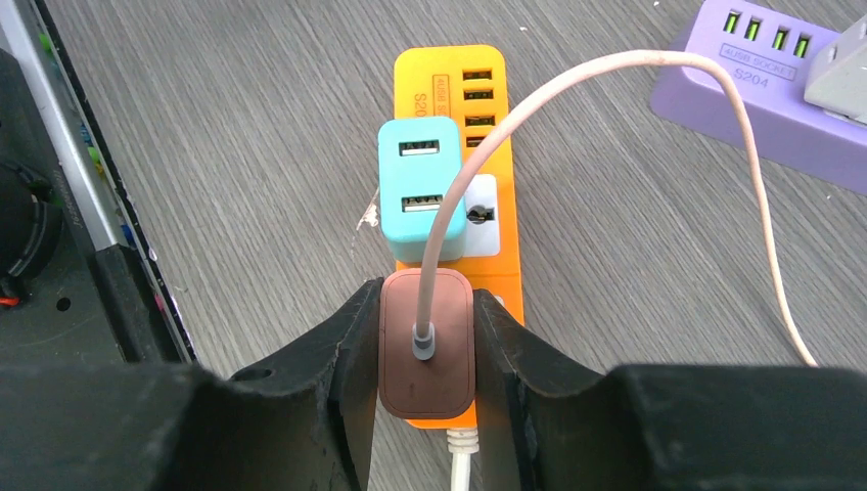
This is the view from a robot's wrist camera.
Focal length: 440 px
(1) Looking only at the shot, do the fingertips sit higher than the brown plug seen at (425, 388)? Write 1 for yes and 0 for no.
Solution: 1.
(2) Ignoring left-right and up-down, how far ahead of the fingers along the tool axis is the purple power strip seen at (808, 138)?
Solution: Moving straight along its axis, the tool tip reaches the level of the purple power strip seen at (808, 138) after 76 mm.
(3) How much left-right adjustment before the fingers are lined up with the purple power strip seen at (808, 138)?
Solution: The side-to-side move that centers the gripper on the purple power strip seen at (808, 138) is 165 mm to the right.
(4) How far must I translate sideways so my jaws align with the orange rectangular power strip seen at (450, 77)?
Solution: The TCP must translate sideways to align with the orange rectangular power strip seen at (450, 77), by 9 mm to the right.
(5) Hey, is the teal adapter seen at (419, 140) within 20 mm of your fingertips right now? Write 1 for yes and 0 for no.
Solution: 0
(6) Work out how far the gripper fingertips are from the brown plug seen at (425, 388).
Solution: Distance from the claw tips to the brown plug seen at (425, 388) is estimated at 36 mm.
